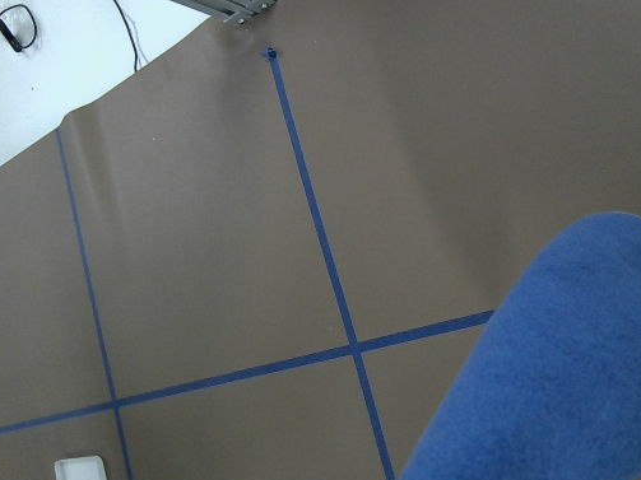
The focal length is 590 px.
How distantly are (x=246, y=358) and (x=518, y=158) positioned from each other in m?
0.373

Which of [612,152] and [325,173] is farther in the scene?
[325,173]

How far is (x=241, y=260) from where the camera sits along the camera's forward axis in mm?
674

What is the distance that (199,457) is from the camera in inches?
28.69

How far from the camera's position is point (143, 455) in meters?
0.789

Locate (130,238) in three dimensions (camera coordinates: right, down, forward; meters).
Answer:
(-0.248, -0.002, 0.784)

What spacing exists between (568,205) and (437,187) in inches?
4.55

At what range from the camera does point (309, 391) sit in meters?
0.628

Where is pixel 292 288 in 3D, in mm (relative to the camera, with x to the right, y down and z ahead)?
(-30, 52, 635)

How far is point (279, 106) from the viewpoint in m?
0.630

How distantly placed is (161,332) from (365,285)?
310 mm

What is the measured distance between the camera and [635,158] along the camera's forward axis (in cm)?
43.6

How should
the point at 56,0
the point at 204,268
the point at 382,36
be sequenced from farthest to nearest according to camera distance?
the point at 56,0 > the point at 204,268 > the point at 382,36

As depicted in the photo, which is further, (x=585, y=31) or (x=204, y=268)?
(x=204, y=268)

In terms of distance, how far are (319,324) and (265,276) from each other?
0.278 ft

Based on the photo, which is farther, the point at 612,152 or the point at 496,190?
the point at 496,190

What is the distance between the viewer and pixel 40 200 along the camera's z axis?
90.1 centimetres

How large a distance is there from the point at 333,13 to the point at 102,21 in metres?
0.544

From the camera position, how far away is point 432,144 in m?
0.532

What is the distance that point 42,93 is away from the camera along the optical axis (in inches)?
42.09

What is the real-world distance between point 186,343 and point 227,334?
71 millimetres

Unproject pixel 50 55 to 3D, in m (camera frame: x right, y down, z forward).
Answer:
(-0.478, -0.328, 1.051)

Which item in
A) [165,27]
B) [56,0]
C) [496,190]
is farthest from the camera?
[56,0]
